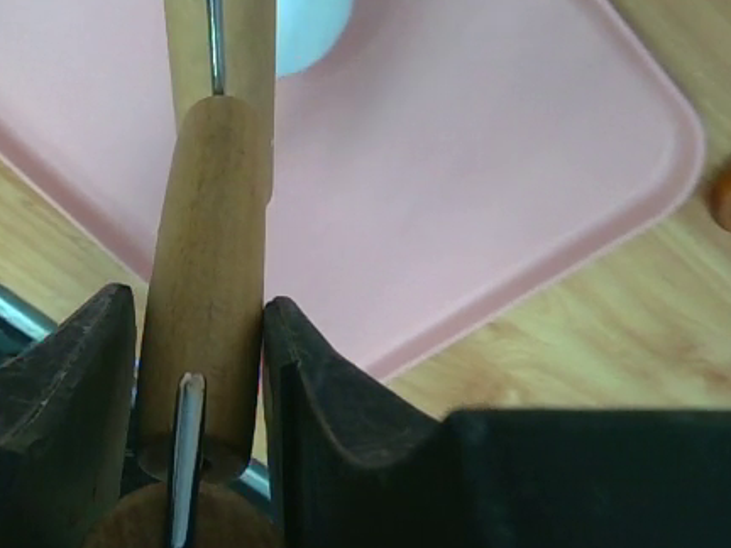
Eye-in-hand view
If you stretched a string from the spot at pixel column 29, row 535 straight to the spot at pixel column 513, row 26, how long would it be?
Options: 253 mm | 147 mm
253 mm
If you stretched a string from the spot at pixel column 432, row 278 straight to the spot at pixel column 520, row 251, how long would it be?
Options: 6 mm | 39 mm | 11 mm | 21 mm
39 mm
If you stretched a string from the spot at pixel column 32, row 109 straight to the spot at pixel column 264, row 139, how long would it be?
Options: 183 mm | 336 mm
183 mm
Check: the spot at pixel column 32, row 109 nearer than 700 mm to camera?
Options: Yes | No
Yes
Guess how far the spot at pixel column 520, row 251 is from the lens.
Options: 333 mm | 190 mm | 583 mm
333 mm
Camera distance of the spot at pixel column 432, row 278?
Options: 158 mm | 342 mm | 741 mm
342 mm
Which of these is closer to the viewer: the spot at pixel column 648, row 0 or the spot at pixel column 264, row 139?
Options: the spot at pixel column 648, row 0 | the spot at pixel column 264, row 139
the spot at pixel column 264, row 139
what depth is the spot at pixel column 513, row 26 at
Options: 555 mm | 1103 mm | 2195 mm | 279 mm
279 mm
